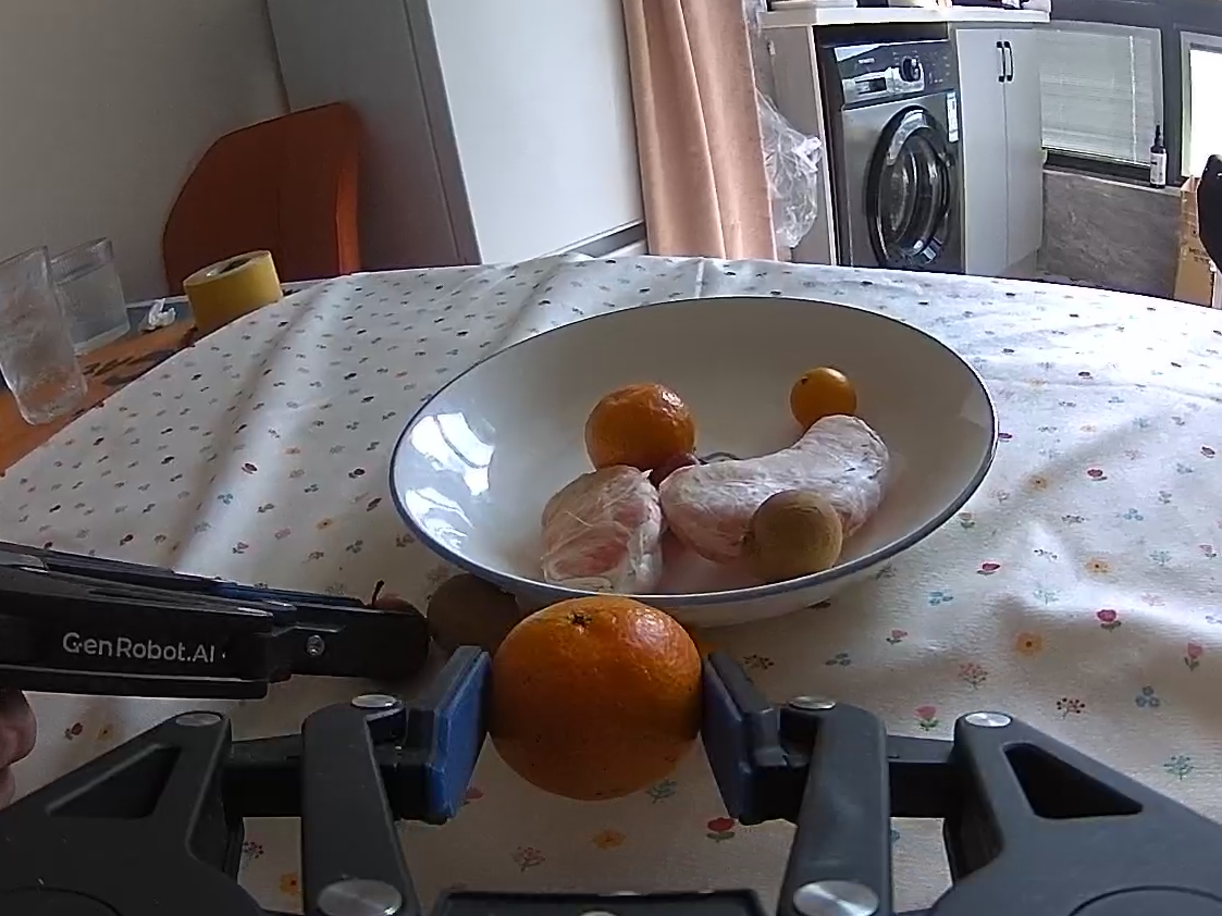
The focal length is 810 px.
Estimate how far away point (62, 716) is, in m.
0.23
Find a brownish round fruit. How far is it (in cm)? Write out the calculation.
Location: (795, 525)
Opposite edges: (745, 543), (841, 523)
Span in pixels = sqrt((841 - 745)^2 + (543 - 523)^2) = 98 px
Real span: about 2.5 cm
Distance from the camera = focal length * real span / span in pixels = 810 * 2.5 / 98 = 20.7 cm
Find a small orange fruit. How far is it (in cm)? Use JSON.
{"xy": [596, 683], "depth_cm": 12.0}
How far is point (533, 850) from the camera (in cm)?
17.4
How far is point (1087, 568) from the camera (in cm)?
21.8
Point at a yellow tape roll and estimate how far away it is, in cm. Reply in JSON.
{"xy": [239, 285], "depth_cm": 59.2}
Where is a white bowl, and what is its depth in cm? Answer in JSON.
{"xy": [481, 457], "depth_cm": 30.4}
